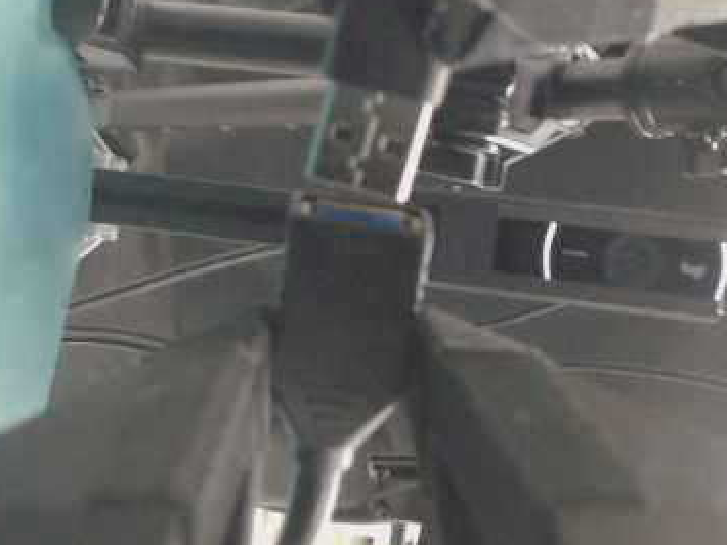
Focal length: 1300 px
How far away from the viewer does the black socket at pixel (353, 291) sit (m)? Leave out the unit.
0.156

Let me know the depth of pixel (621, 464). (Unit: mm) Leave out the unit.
89

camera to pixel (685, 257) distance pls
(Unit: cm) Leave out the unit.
45.1

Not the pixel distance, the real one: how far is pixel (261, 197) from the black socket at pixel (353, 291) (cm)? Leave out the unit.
32.0

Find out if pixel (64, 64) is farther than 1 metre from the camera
no

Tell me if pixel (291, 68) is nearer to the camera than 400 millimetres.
no

